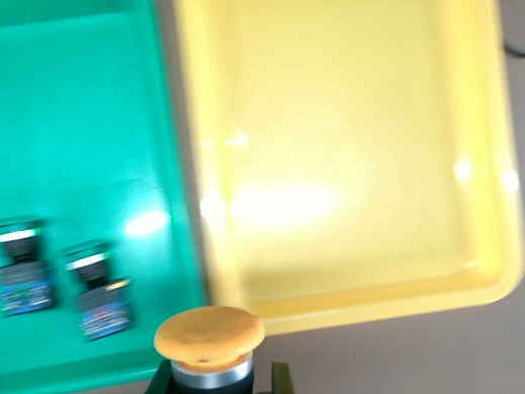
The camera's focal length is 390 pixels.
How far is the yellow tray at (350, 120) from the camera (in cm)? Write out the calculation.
Actual size ~ 27.0 cm
Opposite edges: (197, 170), (510, 133)
Size in the image = sqrt((510 - 197)**2 + (170 - 133)**2) = 315 px
Distance = focal length * actual size / size in the image = 390 * 27.0 / 315 = 33.4 cm
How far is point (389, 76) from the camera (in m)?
0.354
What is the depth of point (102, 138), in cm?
34.0
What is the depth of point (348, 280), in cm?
35.2
